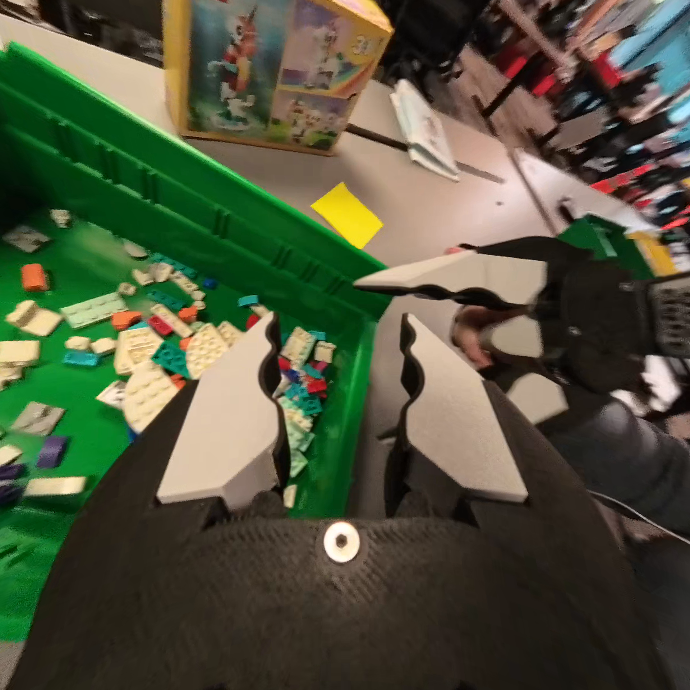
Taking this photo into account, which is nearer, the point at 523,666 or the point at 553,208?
the point at 523,666

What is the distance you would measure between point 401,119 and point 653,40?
7.398 m

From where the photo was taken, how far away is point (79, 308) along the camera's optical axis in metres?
0.195

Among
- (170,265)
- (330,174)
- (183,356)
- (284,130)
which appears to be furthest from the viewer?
(330,174)

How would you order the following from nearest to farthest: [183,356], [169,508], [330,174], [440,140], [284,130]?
[169,508]
[183,356]
[284,130]
[330,174]
[440,140]

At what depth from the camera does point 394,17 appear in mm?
1559

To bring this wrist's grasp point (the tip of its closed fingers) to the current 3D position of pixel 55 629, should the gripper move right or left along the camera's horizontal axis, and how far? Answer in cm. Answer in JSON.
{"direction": "left", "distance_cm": 4.4}

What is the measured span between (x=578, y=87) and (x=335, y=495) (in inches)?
242.19

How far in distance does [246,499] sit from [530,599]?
0.055 metres

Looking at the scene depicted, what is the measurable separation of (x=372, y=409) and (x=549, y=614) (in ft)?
0.813

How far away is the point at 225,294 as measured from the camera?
0.253 meters

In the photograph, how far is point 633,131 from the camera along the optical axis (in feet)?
10.790

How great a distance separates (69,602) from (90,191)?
0.248 metres

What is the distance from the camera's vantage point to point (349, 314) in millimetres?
260

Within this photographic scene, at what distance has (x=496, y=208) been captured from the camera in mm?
623

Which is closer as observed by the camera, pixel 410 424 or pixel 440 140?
pixel 410 424

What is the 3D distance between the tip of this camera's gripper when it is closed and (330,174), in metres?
0.320

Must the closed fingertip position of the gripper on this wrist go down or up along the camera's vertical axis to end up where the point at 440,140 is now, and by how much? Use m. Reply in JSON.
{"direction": "up", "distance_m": 0.400}

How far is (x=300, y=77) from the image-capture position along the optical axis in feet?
0.951

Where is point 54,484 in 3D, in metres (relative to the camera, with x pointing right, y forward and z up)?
(-0.159, 0.159, -0.077)

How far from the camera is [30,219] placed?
0.202 meters

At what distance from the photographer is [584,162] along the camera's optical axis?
146.58 inches

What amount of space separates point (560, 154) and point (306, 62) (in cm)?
523.3

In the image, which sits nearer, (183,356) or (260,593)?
(260,593)

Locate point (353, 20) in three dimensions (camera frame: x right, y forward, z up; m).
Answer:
(0.007, 0.264, 0.296)

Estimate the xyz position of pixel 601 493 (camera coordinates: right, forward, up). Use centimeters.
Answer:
(27.7, 31.3, -16.1)

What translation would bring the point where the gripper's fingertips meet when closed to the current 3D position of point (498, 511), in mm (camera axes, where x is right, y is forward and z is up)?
(31, -94, -49)
